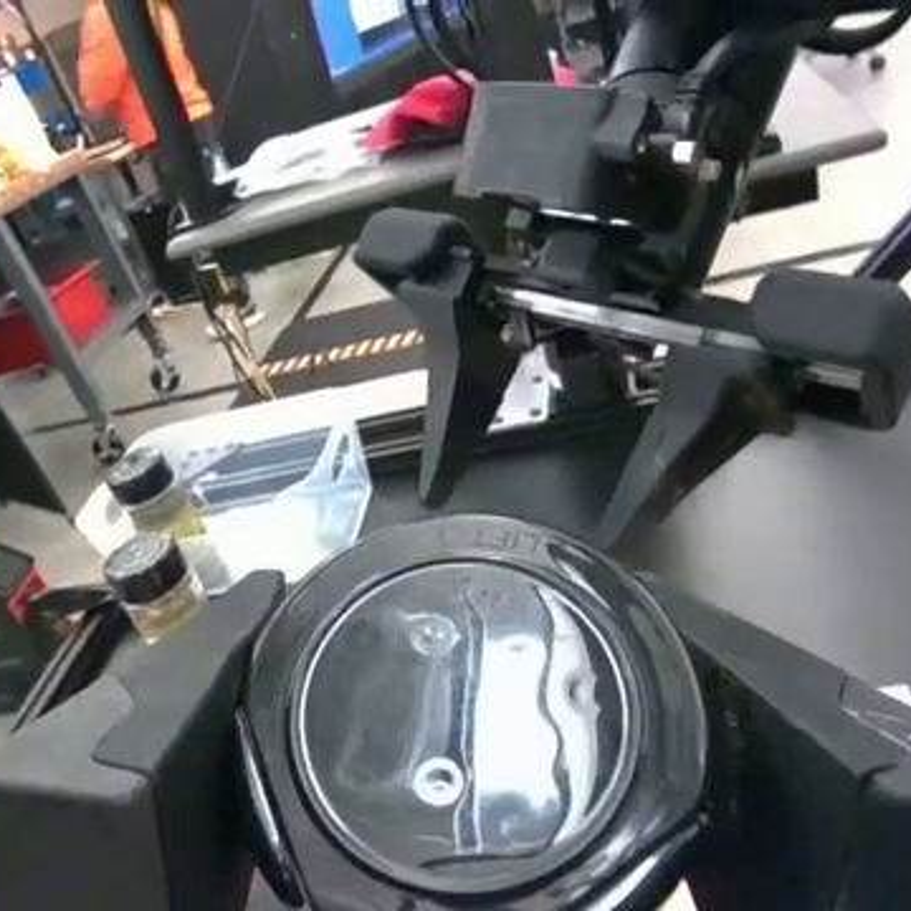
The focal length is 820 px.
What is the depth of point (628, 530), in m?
0.250
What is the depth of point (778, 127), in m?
0.872
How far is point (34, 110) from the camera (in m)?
2.987
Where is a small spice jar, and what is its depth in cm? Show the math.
Location: (155, 583)
Opposite edges: (122, 603), (187, 563)
Apparent size = sqrt((187 - 122)**2 + (603 - 563)**2) = 76 px
True size ~ 4.2 cm
Depth = focal length * true size / apparent size = 820 * 4.2 / 76 = 45.3 cm
